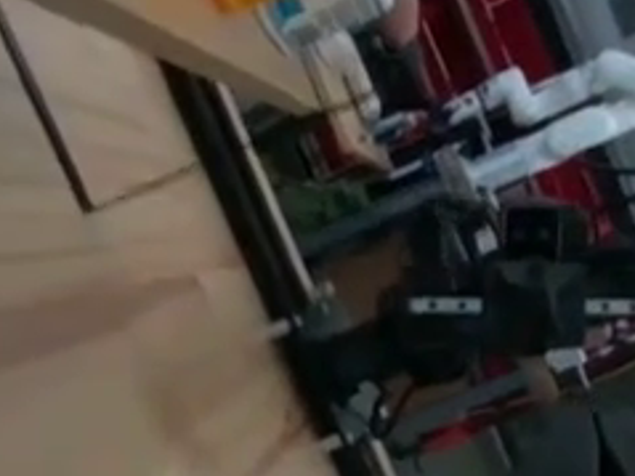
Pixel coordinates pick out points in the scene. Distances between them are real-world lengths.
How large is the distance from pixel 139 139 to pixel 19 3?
0.401 ft

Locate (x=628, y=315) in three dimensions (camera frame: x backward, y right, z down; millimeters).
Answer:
(-582, 220, 54)

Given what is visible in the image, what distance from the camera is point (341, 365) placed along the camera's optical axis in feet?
2.48

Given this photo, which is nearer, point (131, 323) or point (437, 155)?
point (131, 323)

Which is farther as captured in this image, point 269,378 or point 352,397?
point 352,397

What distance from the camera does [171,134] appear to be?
2.382 ft

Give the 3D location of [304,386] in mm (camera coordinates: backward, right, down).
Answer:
(-762, -9, 130)

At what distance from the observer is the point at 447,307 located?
59.7cm

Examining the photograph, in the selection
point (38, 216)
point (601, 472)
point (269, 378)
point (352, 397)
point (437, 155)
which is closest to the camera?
point (601, 472)

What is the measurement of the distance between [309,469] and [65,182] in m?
0.30

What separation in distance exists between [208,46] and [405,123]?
97.97 inches

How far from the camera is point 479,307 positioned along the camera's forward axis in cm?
58.9

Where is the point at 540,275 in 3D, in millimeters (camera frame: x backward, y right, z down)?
(-571, 151, 25)

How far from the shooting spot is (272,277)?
0.77 m

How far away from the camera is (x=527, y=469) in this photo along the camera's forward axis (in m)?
0.08

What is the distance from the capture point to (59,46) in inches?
23.44

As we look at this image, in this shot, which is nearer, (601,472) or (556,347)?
(601,472)

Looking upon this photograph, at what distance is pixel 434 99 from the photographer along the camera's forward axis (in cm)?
283.6

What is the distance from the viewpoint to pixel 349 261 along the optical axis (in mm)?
2664

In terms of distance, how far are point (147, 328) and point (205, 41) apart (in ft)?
0.84

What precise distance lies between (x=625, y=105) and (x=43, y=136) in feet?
7.24

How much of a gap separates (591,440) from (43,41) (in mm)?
544

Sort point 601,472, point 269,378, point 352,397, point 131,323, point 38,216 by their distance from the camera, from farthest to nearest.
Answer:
point 352,397 > point 269,378 > point 131,323 > point 38,216 > point 601,472
